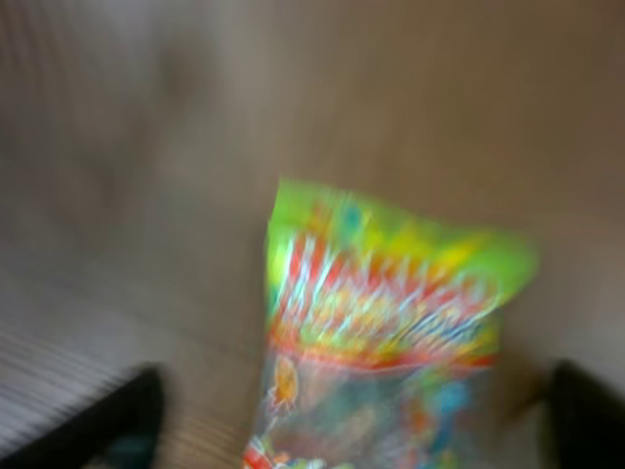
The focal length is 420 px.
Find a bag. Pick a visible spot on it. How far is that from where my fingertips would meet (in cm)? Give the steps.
Where the fingertips would meet: pixel (355, 385), depth ≈ 9.5 cm
Bag: pixel (388, 282), depth ≈ 22.2 cm
Forward = object depth − fingertip depth = 22.2 − 9.5 = 12.7 cm
Right of the fingertips ≈ 1.6 cm
Down from the fingertips ≈ -0.9 cm
Distance = √(forward² + right² + down²) = √(12.7² + 1.6² + (-0.9)²) = 12.8 cm
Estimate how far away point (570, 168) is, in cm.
24.9
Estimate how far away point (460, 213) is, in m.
0.25
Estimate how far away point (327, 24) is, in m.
0.23
